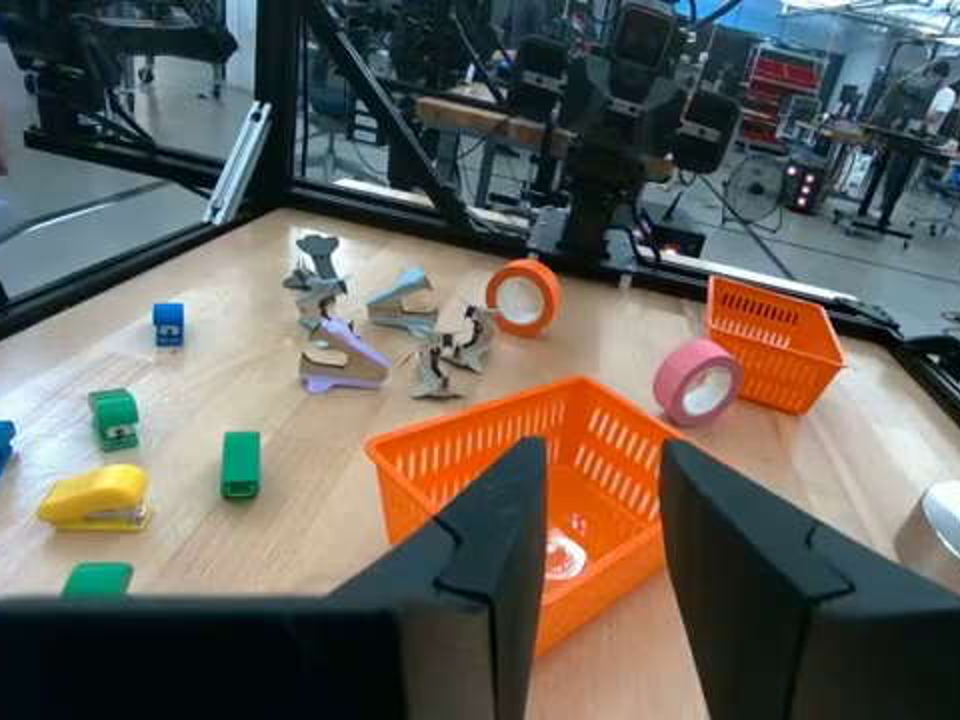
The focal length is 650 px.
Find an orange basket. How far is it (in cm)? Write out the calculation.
Pixel: (777, 361)
Edge pixels: (706, 330), (841, 369)
Size in the image = sqrt((841 - 706)^2 + (369 - 330)^2) = 141 px
Actual size: about 10.9 cm
Distance from the camera = focal length * actual size / size in the image = 650 * 10.9 / 141 = 50.2 cm
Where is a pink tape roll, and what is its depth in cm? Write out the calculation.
Pixel: (701, 371)
Edge pixels: (667, 412), (726, 353)
Size in the image = sqrt((726 - 667)^2 + (412 - 353)^2) = 83 px
Actual size: about 5.9 cm
Distance from the camera = focal length * actual size / size in the image = 650 * 5.9 / 83 = 46.2 cm
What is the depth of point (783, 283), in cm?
82.5
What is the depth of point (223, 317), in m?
0.475
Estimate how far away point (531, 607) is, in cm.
8.3
